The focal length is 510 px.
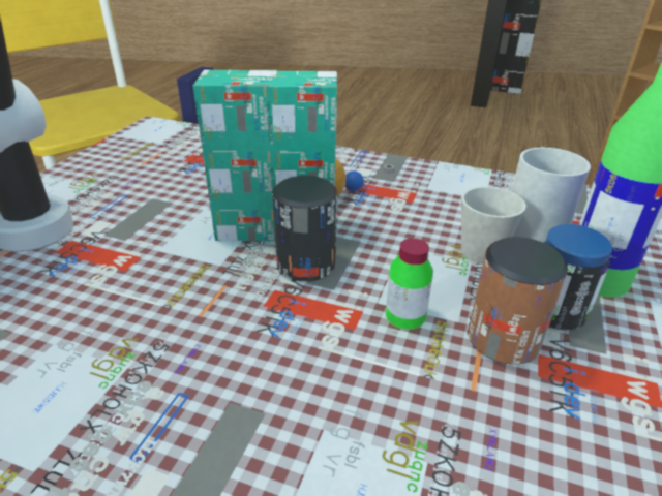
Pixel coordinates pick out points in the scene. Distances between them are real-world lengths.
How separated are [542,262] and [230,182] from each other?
37.5cm

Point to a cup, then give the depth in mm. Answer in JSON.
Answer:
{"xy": [485, 224], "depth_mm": 612}

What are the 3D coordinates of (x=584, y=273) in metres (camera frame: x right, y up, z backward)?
(0.251, -0.025, -0.505)

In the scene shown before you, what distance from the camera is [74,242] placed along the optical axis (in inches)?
26.84

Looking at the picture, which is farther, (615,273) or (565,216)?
(565,216)

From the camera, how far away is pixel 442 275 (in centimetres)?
63.3

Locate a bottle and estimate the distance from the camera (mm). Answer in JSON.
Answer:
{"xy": [410, 285], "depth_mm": 519}

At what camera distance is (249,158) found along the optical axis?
62.0cm

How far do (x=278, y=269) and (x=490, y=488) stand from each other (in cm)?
33.6

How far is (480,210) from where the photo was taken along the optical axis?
67.4cm

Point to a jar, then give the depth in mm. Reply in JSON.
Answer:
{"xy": [581, 273], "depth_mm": 505}

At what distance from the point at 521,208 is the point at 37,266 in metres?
0.60

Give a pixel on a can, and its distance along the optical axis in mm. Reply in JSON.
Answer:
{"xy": [515, 299], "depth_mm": 464}

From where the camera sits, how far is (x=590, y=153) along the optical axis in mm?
2535

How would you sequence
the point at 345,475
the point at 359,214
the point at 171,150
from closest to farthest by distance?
the point at 345,475, the point at 359,214, the point at 171,150

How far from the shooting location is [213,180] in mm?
637

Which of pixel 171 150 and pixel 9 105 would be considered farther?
pixel 171 150

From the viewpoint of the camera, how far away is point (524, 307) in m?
0.47

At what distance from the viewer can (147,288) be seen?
0.60 m

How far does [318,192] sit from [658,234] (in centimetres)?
49.7

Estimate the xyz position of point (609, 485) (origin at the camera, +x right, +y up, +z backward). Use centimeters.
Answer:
(22.3, -19.0, -40.9)
